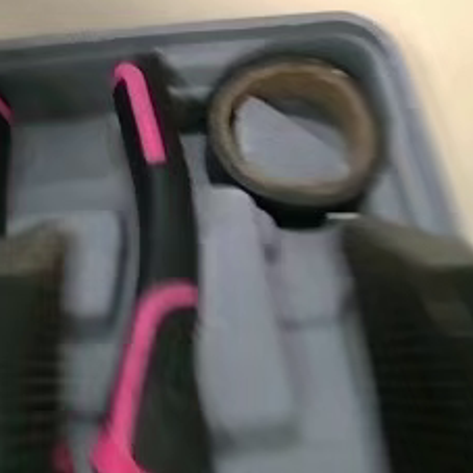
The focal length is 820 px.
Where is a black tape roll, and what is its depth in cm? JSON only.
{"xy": [313, 82], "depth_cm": 20.2}
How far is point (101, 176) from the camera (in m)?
0.196
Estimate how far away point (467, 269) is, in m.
0.076
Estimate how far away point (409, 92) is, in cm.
19.7
